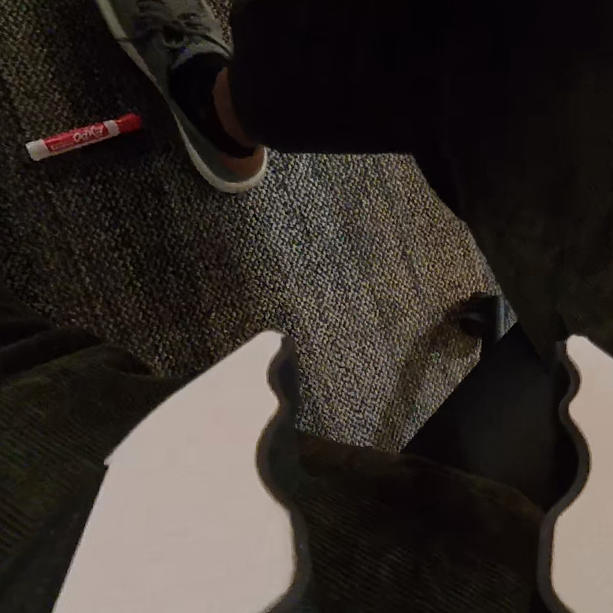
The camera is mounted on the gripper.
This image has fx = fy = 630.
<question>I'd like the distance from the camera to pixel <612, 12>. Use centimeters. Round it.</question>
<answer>Roughly 29 cm.</answer>
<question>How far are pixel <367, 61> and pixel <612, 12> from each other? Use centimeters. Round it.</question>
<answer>Roughly 15 cm.</answer>
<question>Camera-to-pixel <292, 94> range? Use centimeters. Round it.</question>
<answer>Roughly 48 cm.</answer>
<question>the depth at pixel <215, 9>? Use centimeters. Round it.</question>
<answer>Roughly 86 cm.</answer>
